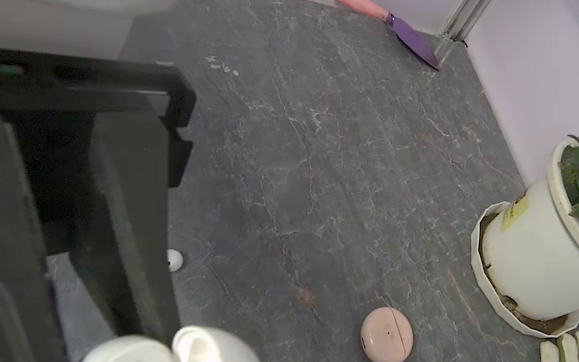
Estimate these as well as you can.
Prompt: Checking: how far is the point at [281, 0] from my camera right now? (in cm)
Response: Estimated at 59.1 cm.

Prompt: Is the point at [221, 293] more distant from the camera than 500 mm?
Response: no

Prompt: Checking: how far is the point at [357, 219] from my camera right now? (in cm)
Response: Around 42.8 cm.

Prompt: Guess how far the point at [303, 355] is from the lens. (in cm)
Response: 34.0 cm or so.

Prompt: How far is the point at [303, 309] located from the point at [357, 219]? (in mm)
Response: roughly 112 mm

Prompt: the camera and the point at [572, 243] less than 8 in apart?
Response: no

